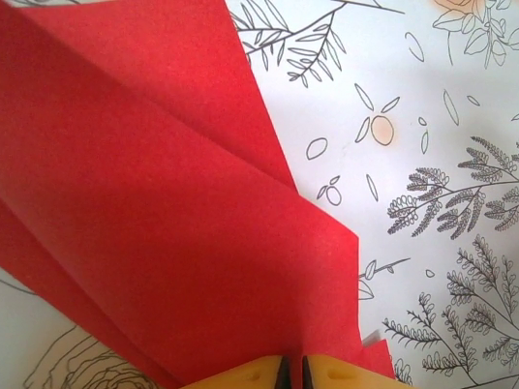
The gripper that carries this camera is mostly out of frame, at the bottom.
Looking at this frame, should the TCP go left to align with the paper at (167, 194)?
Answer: Yep.
